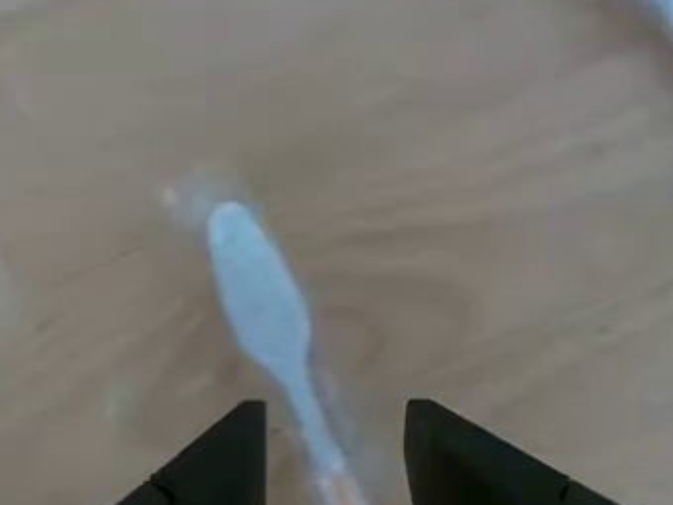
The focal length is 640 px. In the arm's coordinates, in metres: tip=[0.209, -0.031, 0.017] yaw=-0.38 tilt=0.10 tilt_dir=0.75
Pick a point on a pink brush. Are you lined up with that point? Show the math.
Pink brush: pixel (280, 351)
Going straight down, the gripper lands at: (315, 363)
Error right in the picture: about -0.007 m
Error up in the picture: about 0.002 m
Picture right, in the arm's axes = (cos(yaw), sin(yaw)) = (cos(-0.38), sin(-0.38)) = (0.929, -0.371)
Picture up, in the arm's axes = (-sin(yaw), cos(yaw)) = (0.371, 0.929)
Move = error right * picture right + error up * picture up = -0.007 * (0.929, -0.371) + 0.002 * (0.371, 0.929) = (-0.006, 0.004) m
New position = tip + move = (0.209, -0.031) + (-0.006, 0.004) = (0.203, -0.027) m
Length of the move = sqrt((-0.006)^2 + 0.004^2) = 0.007 m
Lined up (within 0.02 m)? 0.007 < 0.02, so yes
